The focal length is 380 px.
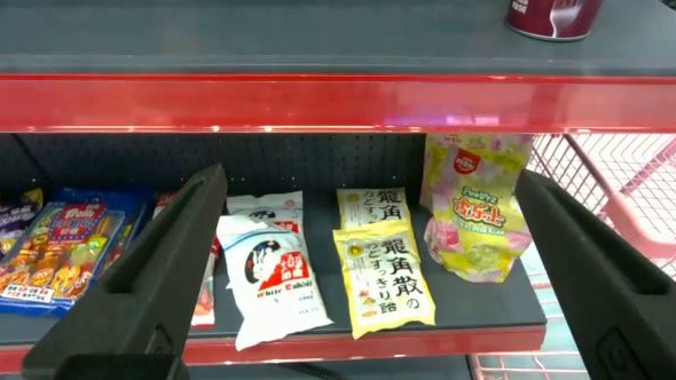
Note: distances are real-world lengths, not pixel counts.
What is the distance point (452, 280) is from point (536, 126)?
1.203 ft

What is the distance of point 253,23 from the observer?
30.5 cm

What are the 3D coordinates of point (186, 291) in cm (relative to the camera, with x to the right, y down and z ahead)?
(-3.9, 2.6, 9.7)

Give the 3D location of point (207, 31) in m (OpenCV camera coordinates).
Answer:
(-0.100, -0.122, 0.293)

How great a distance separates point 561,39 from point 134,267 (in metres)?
0.320

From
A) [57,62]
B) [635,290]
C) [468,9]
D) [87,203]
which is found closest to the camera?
[635,290]

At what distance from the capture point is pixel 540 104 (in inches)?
10.10

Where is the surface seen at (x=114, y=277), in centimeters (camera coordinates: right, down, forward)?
(-4.9, 1.9, 8.2)

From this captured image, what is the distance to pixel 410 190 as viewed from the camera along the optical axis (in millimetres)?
691

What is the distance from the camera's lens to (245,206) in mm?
641

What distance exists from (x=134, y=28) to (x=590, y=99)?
0.343m

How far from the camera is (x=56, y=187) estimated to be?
2.241ft

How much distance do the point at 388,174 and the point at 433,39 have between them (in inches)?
15.76

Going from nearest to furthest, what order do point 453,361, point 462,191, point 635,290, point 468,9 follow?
1. point 635,290
2. point 468,9
3. point 462,191
4. point 453,361

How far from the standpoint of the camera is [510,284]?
0.573m

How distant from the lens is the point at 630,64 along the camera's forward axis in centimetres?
25.6

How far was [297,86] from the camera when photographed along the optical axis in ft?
0.817

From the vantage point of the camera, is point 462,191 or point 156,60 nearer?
point 156,60

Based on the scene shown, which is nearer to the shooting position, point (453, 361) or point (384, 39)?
point (384, 39)

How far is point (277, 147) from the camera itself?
0.625 metres

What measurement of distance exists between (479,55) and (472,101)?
34 mm

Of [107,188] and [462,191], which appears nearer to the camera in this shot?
[462,191]

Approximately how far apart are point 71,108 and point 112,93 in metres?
0.030
